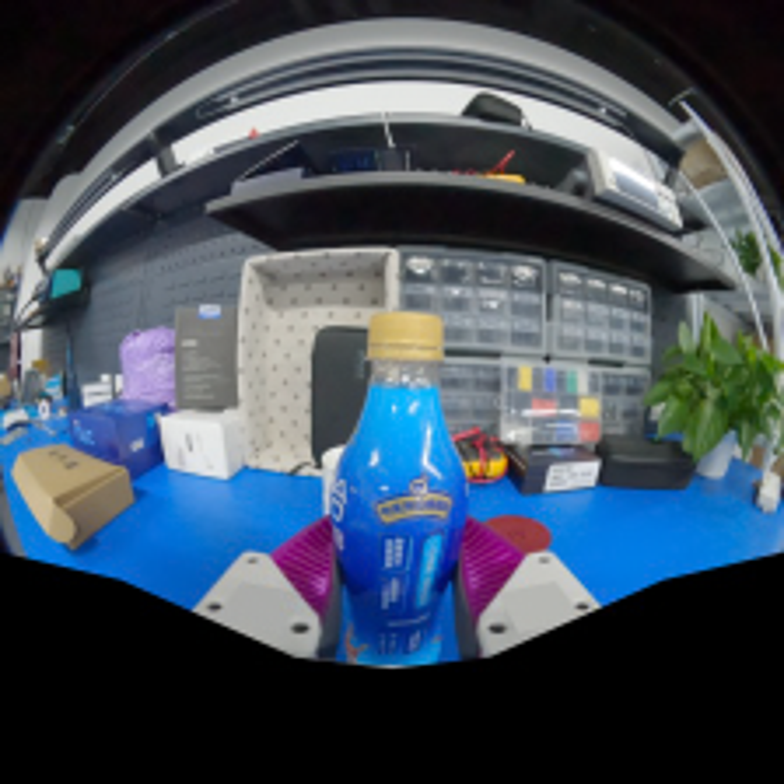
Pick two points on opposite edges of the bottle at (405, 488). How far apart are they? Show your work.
Actual size ≈ 4.7 cm
Endpoints: (334, 488), (467, 488)
Size in pixels = 467 − 334 = 133 px
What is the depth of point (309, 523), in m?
0.333
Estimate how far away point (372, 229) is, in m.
0.570
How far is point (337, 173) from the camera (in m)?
0.536
